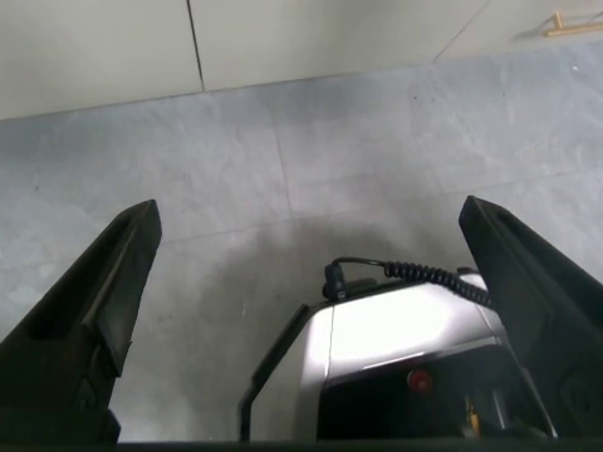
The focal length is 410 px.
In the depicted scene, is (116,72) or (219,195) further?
(219,195)

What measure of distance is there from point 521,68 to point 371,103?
0.344 metres

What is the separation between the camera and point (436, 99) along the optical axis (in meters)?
0.815

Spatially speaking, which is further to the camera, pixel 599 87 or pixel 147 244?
pixel 599 87

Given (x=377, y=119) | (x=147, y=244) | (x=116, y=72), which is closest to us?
(x=147, y=244)

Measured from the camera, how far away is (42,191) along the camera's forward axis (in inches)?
26.51

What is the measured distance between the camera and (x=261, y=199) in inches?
29.30

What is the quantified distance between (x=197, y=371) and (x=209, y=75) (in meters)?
0.500

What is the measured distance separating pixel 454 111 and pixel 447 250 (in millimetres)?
279

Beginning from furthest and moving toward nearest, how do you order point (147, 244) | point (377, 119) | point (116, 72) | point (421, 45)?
point (377, 119), point (421, 45), point (116, 72), point (147, 244)

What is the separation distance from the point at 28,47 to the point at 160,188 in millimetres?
316

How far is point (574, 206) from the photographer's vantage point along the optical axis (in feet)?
2.786

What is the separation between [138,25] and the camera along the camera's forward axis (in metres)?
0.442

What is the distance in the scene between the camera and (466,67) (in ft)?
2.733

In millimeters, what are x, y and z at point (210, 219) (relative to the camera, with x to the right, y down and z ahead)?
(-167, -13, 727)

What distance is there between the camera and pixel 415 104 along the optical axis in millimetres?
807

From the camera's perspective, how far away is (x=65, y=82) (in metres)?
0.513

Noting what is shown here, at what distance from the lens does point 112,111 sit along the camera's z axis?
2.293ft

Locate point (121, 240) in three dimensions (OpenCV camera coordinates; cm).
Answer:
(-4.6, 0.4, 10.0)

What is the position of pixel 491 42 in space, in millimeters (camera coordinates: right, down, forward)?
(316, -307, 684)

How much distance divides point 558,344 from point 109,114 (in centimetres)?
76.3

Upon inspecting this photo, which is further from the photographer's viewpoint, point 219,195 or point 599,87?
point 599,87

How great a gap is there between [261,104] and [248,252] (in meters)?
0.275
